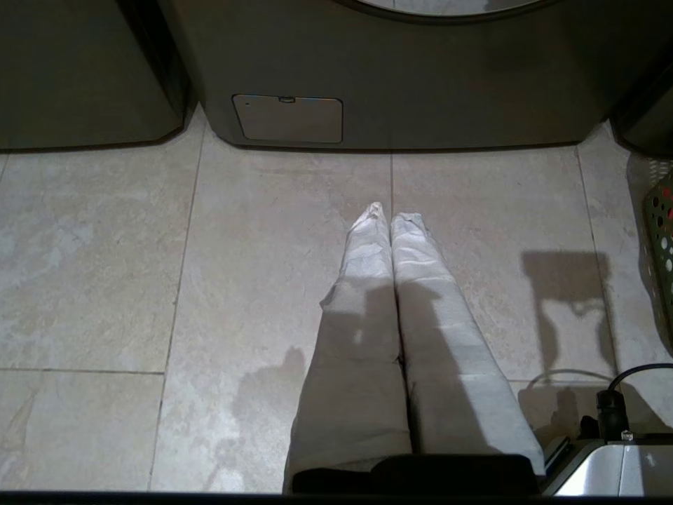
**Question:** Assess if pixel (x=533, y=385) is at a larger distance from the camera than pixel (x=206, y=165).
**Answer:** No.

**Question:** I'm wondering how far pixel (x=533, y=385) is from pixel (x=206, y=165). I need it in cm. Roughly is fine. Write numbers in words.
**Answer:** Sixty-seven centimetres.

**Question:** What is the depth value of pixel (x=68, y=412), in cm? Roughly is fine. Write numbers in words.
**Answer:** Sixty-nine centimetres.

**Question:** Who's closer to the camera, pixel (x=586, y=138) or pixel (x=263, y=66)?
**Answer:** Pixel (x=263, y=66).

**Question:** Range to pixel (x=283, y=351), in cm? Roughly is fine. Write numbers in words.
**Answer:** Seventy-one centimetres.

